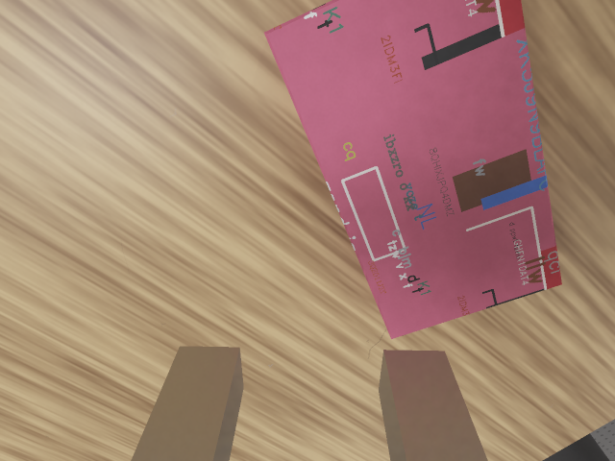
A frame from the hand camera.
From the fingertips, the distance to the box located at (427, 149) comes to 3.2 in.
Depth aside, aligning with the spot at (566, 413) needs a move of 5.7 in to the right and 5.0 in down.
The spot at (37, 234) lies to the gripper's left.
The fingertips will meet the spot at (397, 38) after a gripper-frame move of 1.0 in to the right, 2.6 in up and 2.5 in forward.
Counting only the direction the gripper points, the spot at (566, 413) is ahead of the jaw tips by 3.5 in.
